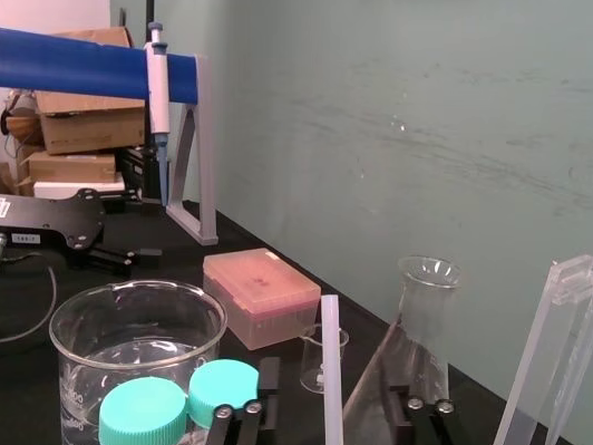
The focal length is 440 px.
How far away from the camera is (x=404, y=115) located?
2.613 feet

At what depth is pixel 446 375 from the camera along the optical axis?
0.976 feet

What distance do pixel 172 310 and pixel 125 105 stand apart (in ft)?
5.395

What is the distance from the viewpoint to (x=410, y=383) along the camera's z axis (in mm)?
287

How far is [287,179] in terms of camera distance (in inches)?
44.30

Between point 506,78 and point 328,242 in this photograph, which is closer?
point 506,78

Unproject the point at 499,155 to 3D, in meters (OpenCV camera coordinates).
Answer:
(0.307, -0.101, 0.653)

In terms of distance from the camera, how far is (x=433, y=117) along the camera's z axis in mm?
744

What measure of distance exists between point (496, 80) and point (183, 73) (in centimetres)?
46.4

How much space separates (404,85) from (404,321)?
0.601m

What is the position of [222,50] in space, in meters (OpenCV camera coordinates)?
(-0.227, -0.529, 1.347)

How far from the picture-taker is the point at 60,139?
1.707 metres

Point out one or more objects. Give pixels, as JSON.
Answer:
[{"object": "stirring rod", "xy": [333, 379]}]

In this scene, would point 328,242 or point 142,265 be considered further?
point 328,242

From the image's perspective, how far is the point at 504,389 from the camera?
685 mm

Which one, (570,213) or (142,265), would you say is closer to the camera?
(142,265)

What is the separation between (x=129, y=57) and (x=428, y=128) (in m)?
0.486

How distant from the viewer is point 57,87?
545 mm
